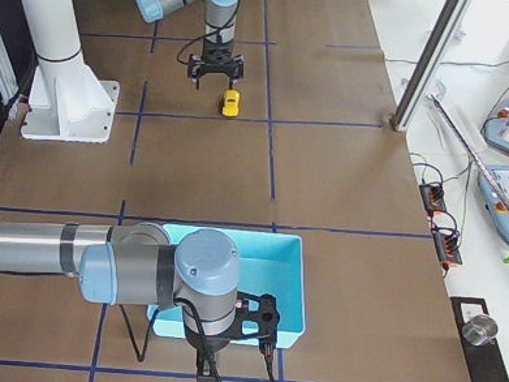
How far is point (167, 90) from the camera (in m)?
1.551
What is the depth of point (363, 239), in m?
1.217
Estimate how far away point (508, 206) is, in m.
1.328
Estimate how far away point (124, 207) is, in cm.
126.7
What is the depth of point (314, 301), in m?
1.119
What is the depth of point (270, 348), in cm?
65.4
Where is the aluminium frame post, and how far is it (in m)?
(434, 63), 1.244 m
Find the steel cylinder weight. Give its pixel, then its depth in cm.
(479, 330), 108.4 cm
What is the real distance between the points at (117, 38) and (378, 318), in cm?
127.4
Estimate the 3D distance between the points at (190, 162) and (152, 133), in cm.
16.3
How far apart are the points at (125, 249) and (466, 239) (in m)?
1.137
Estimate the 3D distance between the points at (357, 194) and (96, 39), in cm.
105.1
